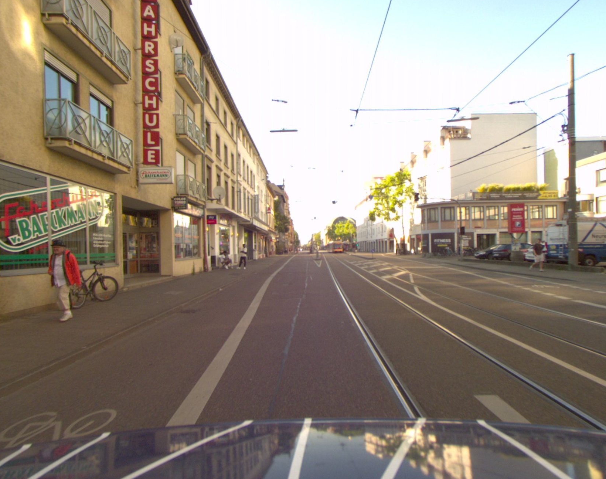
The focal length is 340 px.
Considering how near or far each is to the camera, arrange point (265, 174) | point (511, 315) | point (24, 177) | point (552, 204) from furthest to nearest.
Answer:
point (265, 174), point (552, 204), point (511, 315), point (24, 177)

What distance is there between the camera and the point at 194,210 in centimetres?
1801

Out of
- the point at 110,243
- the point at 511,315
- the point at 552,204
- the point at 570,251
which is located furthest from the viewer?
the point at 552,204

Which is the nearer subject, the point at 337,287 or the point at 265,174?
the point at 337,287

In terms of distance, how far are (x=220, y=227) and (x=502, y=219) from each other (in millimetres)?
33179

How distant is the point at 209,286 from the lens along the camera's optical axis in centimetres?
1444

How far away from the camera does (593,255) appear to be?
17.6 metres

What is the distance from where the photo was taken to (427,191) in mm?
54170

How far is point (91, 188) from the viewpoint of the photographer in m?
9.76

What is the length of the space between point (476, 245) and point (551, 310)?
33.0 m

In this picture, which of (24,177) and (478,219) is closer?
(24,177)

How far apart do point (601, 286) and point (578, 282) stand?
1382 mm

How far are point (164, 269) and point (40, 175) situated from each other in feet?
26.0

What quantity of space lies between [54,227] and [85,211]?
1.32m

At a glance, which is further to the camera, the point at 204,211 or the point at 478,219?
the point at 478,219

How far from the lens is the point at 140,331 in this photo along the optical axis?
703 centimetres

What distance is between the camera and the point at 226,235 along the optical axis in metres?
27.2

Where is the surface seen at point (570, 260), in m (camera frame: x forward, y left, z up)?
(17.72, -14.30, -1.15)

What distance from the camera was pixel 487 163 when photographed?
45459 millimetres

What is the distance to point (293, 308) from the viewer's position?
367 inches

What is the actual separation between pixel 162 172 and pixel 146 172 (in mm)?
593

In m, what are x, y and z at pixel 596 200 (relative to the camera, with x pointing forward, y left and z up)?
(37.40, -32.98, 4.39)

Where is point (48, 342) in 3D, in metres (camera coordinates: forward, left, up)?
(5.97, 4.50, -1.83)
